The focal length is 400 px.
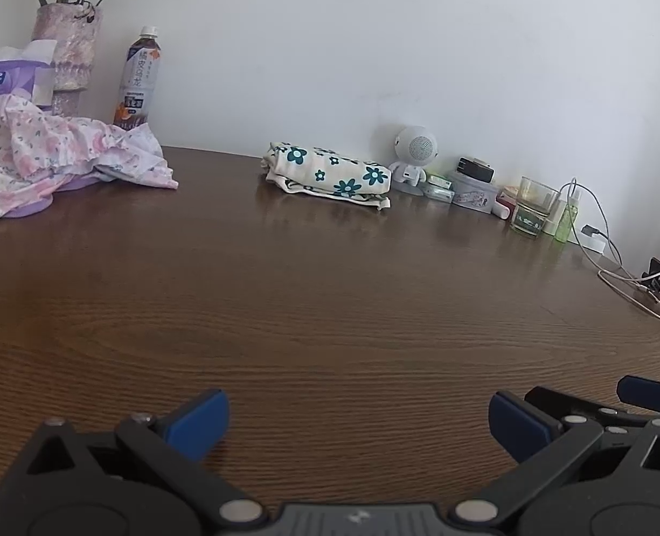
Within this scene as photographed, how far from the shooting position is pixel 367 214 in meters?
0.533

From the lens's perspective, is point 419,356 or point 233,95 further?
point 233,95

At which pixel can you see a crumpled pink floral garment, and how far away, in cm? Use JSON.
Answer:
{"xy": [37, 158], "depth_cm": 31.2}

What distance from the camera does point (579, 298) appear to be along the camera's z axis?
46.0cm

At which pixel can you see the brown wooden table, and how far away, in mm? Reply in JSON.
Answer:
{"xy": [361, 298], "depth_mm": 300}

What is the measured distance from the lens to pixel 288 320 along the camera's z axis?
24.8 centimetres

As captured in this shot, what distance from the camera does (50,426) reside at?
0.246ft

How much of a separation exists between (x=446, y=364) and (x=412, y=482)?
0.106 m

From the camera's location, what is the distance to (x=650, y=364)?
0.325m

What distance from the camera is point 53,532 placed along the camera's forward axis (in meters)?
0.043

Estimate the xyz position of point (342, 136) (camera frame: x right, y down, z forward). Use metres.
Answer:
(0.022, -0.262, 0.768)

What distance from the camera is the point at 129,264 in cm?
26.0

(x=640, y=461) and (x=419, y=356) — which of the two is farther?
(x=419, y=356)

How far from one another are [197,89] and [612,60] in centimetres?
106.9

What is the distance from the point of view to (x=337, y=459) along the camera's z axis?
0.156 m

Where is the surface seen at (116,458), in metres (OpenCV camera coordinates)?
(-0.053, 0.044, 0.079)

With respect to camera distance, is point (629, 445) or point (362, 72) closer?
point (629, 445)

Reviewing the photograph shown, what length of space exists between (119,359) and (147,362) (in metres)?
0.015

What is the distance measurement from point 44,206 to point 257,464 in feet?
1.080
